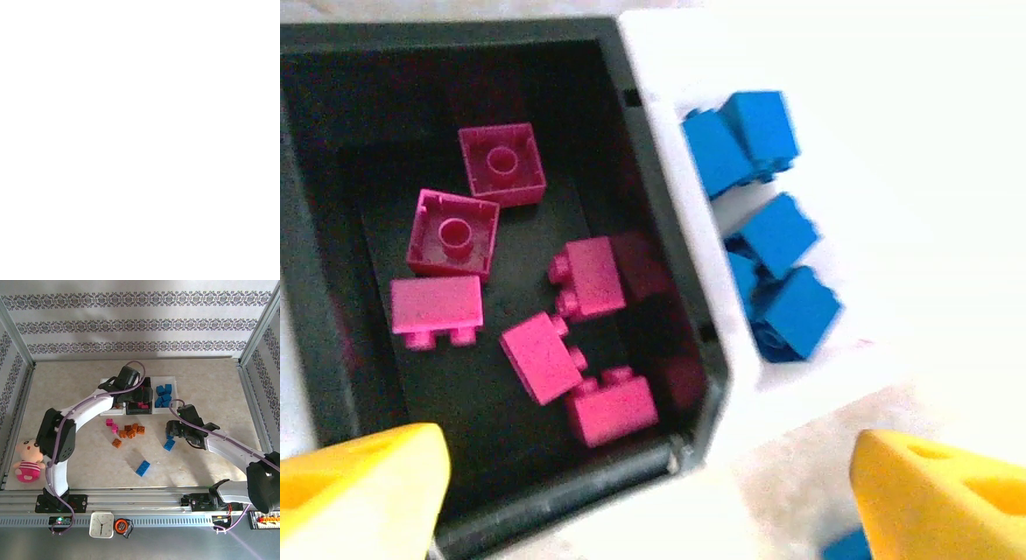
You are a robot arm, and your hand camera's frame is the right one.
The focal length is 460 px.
> Does the end effector need a leftward or rightward shift to align with the black rectangular plastic bin near column 309, row 293?
left
> How would the gripper need to translate, in its own coordinates, for its tips to touch the white plastic bin near column 665, row 153?
right: 0.006 m; up: 0.041 m; forward: 0.101 m
> I'm the arm. In my wrist camera, how far is the black rectangular plastic bin near column 309, row 293 above or below where I'm pointing?
up: 0.016 m
> What's the approach-axis offset to the black rectangular plastic bin near column 309, row 293 from the fingertips?
0.038 m
